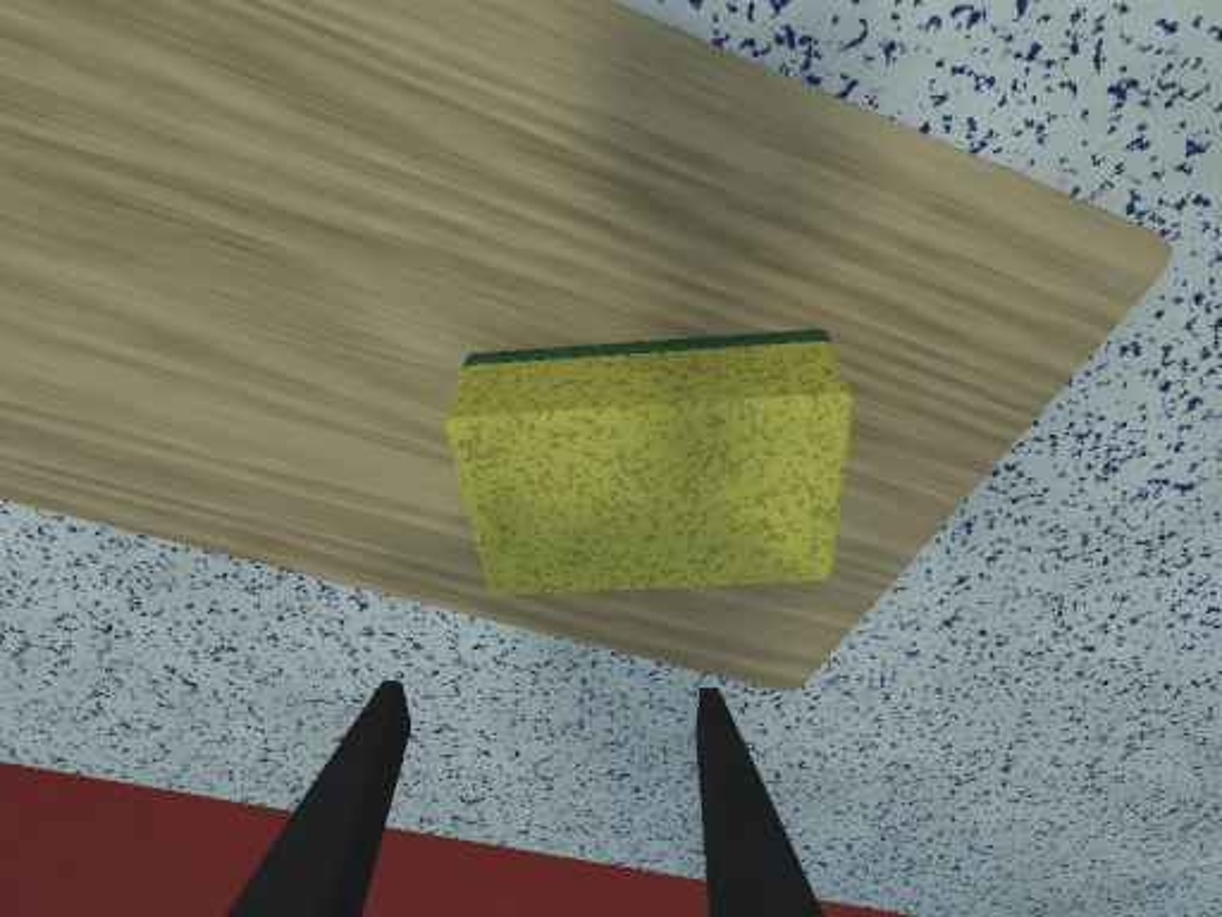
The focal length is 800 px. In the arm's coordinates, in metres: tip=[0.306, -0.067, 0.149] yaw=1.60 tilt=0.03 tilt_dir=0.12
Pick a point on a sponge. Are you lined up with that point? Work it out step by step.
Sponge: pixel (655, 462)
Where the gripper would land: (589, 281)
Offset right in the picture: about 0.020 m
Offset up in the picture: about -0.038 m
Picture right, in the arm's axes = (cos(yaw), sin(yaw)) = (cos(1.60), sin(1.60)) = (-0.029, 1.000)
Picture up, in the arm's axes = (-sin(yaw), cos(yaw)) = (-1.000, -0.029)
Move = offset right * picture right + offset up * picture up = 0.020 * (-0.029, 1.000) + (-0.038) * (-1.000, -0.029) = (0.037, 0.021) m
Goal = tip + move = (0.306, -0.067) + (0.037, 0.021) = (0.343, -0.046) m
Distance to move = sqrt(0.037^2 + 0.021^2) = 0.043 m
Lined up (within 0.02 m)? 0.043 >= 0.02, so no
